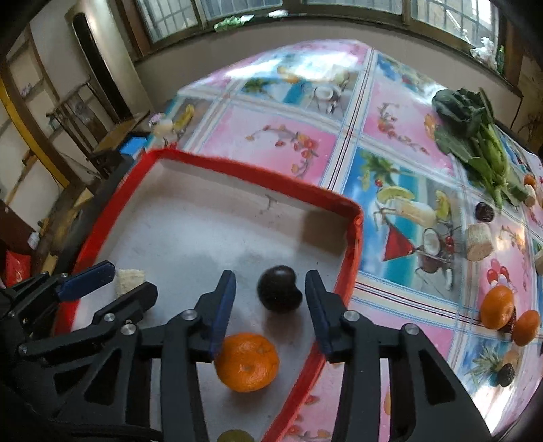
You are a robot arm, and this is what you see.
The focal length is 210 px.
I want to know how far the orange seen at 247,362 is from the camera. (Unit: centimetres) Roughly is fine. about 8 cm
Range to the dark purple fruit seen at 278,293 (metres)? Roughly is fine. about 0.11 m
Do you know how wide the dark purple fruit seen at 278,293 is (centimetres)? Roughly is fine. about 2 cm
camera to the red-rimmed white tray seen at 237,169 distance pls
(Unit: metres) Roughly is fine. about 0.15 m
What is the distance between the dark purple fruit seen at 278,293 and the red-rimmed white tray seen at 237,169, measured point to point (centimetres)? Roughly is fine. about 9 cm
